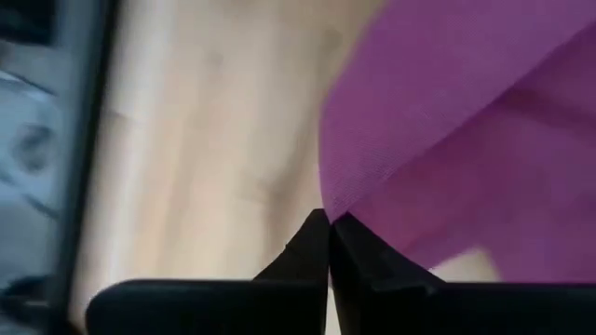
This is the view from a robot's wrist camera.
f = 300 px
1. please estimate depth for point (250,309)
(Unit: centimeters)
3.6 centimetres
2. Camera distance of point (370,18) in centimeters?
15.2 centimetres
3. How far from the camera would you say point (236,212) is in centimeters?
19.6 centimetres
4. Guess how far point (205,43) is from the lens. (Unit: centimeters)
20.1 centimetres
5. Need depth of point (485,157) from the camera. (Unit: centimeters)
13.3 centimetres
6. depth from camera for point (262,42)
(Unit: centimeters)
18.1 centimetres
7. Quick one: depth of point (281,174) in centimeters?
18.0 centimetres
